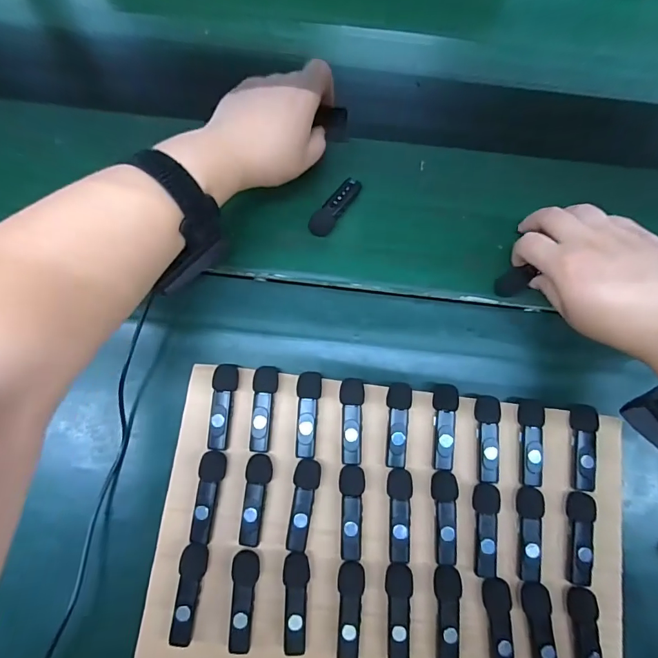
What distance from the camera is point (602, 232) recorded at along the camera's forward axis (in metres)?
0.304

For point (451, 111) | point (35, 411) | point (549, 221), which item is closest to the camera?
point (35, 411)

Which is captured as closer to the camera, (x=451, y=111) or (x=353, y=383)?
(x=353, y=383)

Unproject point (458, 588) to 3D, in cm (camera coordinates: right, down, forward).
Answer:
(9.3, 18.7, 30.2)

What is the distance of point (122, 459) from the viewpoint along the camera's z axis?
0.333 metres

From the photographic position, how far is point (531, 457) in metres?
0.320

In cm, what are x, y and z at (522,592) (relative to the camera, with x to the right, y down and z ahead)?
(14.3, 19.4, 30.9)

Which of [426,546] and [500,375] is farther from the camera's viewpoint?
[500,375]

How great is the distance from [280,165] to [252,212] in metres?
0.071

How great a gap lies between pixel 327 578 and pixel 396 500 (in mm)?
75

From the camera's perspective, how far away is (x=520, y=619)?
1.019ft

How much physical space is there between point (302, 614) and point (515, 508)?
17.7 cm

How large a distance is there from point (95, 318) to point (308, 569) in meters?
0.227

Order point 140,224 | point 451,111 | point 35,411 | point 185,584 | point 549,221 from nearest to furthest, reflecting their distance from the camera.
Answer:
1. point 35,411
2. point 140,224
3. point 185,584
4. point 549,221
5. point 451,111

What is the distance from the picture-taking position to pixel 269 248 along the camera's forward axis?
0.382m

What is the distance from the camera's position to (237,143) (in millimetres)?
287

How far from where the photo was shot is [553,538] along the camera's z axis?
1.066ft

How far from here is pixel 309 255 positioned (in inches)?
15.10

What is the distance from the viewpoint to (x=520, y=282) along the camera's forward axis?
370 millimetres

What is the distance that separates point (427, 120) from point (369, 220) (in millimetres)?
434

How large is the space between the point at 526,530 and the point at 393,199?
0.982 ft

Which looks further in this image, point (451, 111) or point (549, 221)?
point (451, 111)

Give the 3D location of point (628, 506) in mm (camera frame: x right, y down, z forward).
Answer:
(241, 143, 337)
